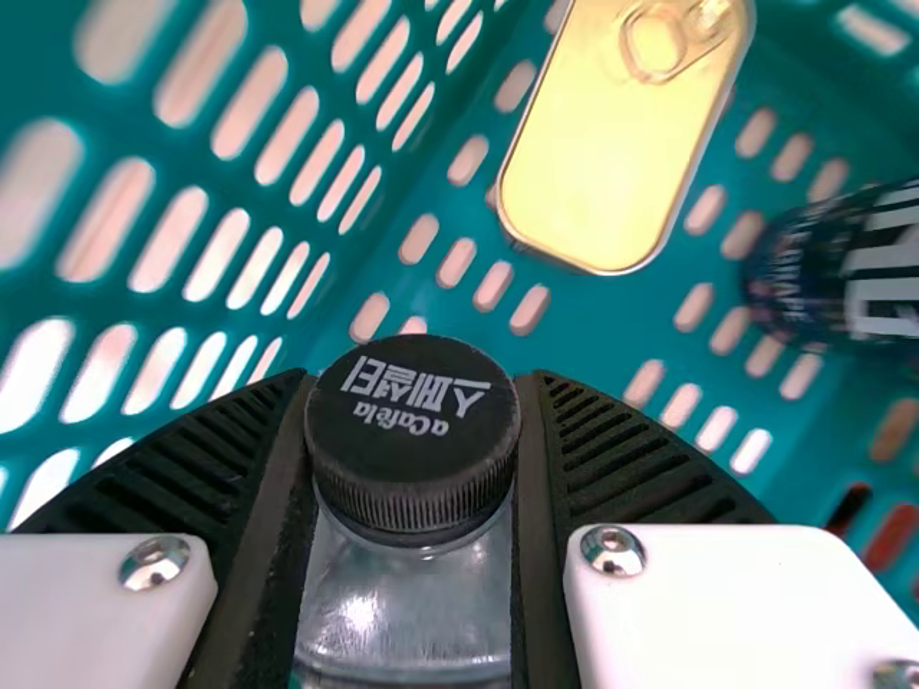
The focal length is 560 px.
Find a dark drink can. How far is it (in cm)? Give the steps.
Position in the image: (830, 272)
Edges: (829, 201), (829, 346)
Size in the image = 346 - 201 = 145 px
Actual size: about 4.8 cm
Depth = focal length * actual size / size in the image = 560 * 4.8 / 145 = 18.5 cm
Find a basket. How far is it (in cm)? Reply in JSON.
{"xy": [247, 193], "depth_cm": 13.3}
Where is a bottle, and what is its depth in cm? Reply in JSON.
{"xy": [412, 416], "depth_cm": 10.2}
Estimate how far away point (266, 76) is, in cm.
11.6
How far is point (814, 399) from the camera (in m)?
0.230
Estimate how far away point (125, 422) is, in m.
0.142
